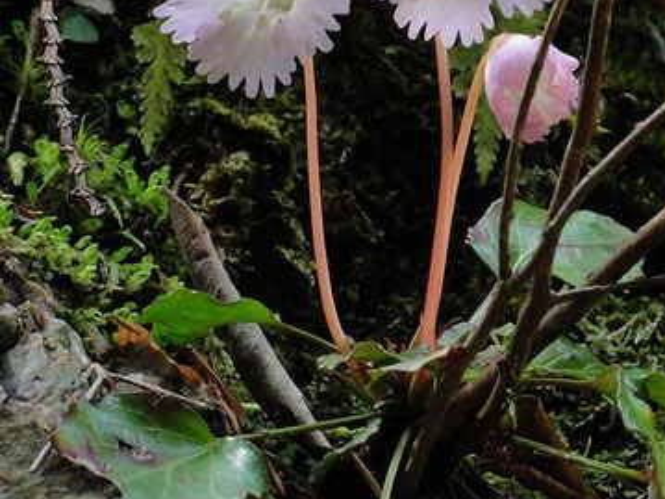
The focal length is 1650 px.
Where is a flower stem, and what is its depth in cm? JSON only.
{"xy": [441, 203], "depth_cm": 24.8}
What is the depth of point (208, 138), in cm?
30.2
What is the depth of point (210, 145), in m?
0.30
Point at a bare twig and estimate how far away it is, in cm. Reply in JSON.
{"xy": [589, 84], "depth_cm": 21.2}
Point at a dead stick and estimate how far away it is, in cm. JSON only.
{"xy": [49, 21], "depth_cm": 28.5}
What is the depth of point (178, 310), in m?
0.23
